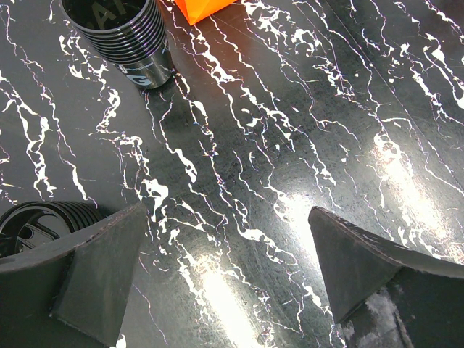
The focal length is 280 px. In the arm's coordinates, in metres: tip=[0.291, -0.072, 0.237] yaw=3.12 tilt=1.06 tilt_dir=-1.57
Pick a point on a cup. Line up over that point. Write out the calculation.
Cup: pixel (123, 36)
Where the gripper would land: (237, 225)
Offset right in the image ≈ -0.111 m
Offset up in the image ≈ 0.176 m
Image right, in the arm's axes = (cos(yaw), sin(yaw)) = (cos(3.12), sin(3.12)) = (-1.000, 0.022)
Image up, in the arm's axes = (-sin(yaw), cos(yaw)) = (-0.022, -1.000)
Move = offset right · image right + offset up · image up = -0.111 · (-1.000, 0.022) + 0.176 · (-0.022, -1.000) = (0.107, -0.178) m
New position = tip + move = (0.291, -0.072) + (0.107, -0.178) = (0.398, -0.250) m
Length of the move = √(0.107² + (-0.178)²) = 0.208 m
Lined up already (within 0.02 m)? 0.208 ≥ 0.02, so no
